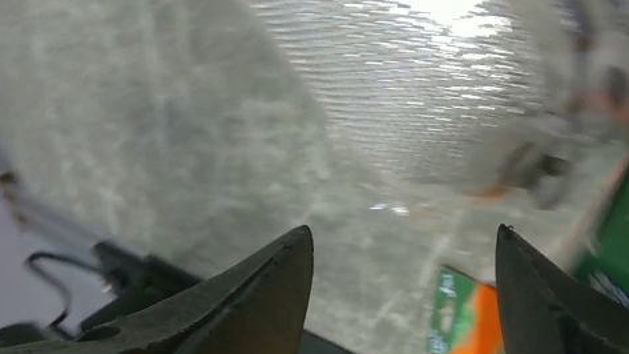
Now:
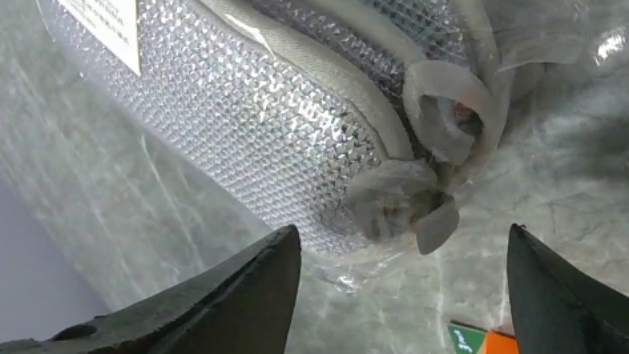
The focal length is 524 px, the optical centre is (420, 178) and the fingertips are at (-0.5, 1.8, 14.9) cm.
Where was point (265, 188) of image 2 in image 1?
[363, 97]
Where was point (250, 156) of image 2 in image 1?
[367, 62]
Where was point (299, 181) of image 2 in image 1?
[420, 106]
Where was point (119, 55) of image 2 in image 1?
out of view
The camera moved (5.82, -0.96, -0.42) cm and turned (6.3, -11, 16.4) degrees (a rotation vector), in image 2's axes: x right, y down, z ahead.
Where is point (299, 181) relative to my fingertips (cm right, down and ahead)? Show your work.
In image 1: (420, 106)
Lens distortion: small
Corrected for the turn = (420, 106) rotated by (-6.3, 11, -16.4) degrees = (508, 151)
Parallax in x = 508 - 299 = 209 px
Pixels from centre = 508 - 420 = 88 px
Depth = (focal length * move right - pixels from centre * move ahead) / parallax = (524 * 5.82 - 88 * (-0.42)) / 209 = (3049.68 - (-36.96)) / 209 = 3086.64 / 209 = 14.8 cm
Right of the camera = (x - centre x) * depth / focal length = (299 - 420) * 14.8 / 524 = -3.4 cm
Down from the camera = (y - centre y) * depth / focal length = (181 - 178) * 14.8 / 524 = 0.1 cm
Offset = (right, down, depth) - fingertips = (-3.4, 0.1, 14.8) - (-0.5, 1.8, 14.9) = (-2.9, -1.7, -0.1) cm
Between the fingers? maybe
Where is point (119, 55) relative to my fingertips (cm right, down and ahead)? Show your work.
In image 1: out of view, so can't triangulate
Depth: about 15.2 cm
Right of the camera = (x - centre x) * depth / focal length = (119 - 420) * 15.2 / 524 = -8.7 cm
Down from the camera = (y - centre y) * depth / focal length = (55 - 178) * 15.2 / 524 = -3.6 cm
Offset = (right, down, depth) - fingertips = (-8.7, -3.6, 15.2) - (-0.5, 1.8, 14.9) = (-8.2, -5.4, 0.3) cm
Between the fingers? no
